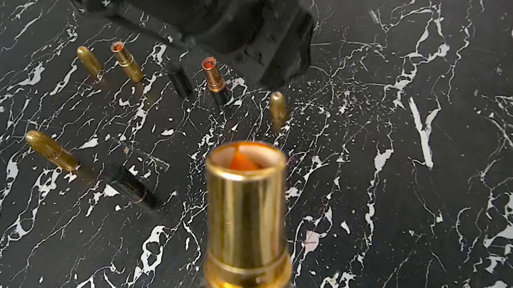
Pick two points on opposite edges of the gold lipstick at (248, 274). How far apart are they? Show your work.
Physical size ≈ 1.9 cm
Edges: (204, 274), (291, 274)
Size in pixels = 291 − 204 = 87 px
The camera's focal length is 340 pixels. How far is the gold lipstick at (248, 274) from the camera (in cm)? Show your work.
Distance from the camera = focal length × physical size / size in pixels = 340 × 1.9 / 87 = 7.4 cm
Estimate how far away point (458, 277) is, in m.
0.290
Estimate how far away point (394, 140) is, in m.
0.361
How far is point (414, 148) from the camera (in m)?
0.353
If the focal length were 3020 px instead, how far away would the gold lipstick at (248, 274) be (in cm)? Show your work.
Distance from the camera = focal length × physical size / size in pixels = 3020 × 1.9 / 87 = 66.0 cm
